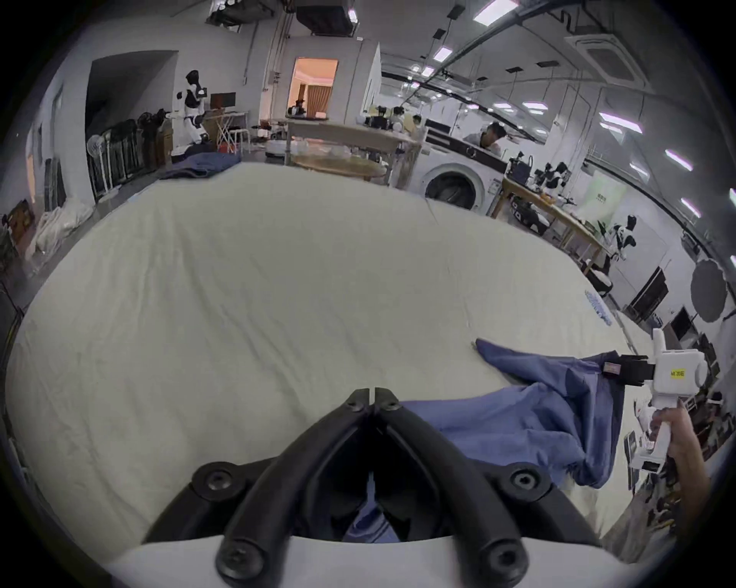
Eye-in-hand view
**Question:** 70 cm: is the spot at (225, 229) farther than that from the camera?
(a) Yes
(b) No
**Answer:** b

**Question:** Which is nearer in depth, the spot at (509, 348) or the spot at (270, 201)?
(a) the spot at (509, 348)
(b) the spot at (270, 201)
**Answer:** a

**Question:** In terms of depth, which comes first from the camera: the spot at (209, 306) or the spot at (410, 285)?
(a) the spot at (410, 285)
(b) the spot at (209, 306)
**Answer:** b

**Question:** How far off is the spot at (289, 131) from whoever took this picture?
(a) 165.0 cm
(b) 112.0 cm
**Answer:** b

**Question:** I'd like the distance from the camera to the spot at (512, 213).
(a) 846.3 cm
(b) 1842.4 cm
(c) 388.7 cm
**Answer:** c

